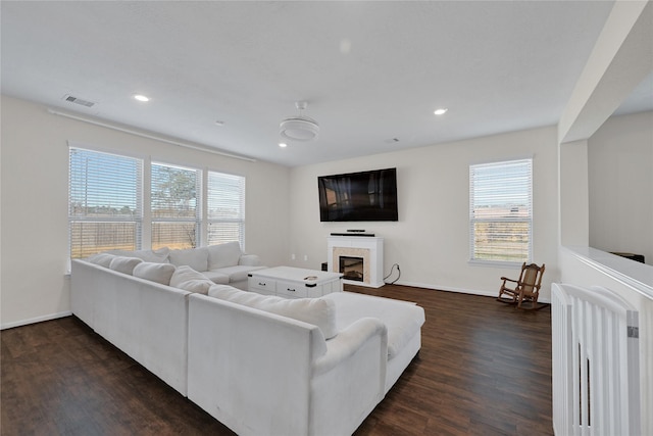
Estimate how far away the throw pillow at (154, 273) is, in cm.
221.3
